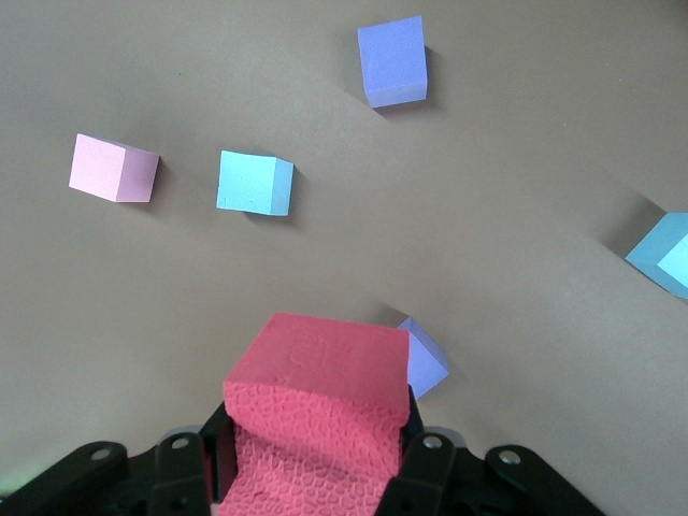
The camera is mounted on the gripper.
Stitching this image onto the right end of a panorama, would the pink block at <113, 171> sit nearer the stitch line than the far edge?
Answer:
yes
Scanning the image column by column from left to right, which do you reach first, the pink block at <113, 171> or the purple block at <428, 364>?
Answer:
the pink block
A list sorted from nearest to farthest from the camera puts the pinkish-red block at <316, 392> before the purple block at <428, 364>. Is that order correct or wrong?
Answer:
correct
Which fits the blank to make this true, farther from or closer to: 'the blue block at <392, 47> is ___ the camera than the pinkish-red block at <316, 392>'?
Answer:
farther from
For a loop over y counting down from height-1 in top-left-origin pixel coordinates, which is reached first, the pinkish-red block at <316, 392> or the pink block at <113, 171>?
Answer:
the pinkish-red block
On the horizontal interval spanning the centers of the purple block at <428, 364> and the pinkish-red block at <316, 392>, which end, right or left, is the pinkish-red block at <316, 392> at?
Answer:
left
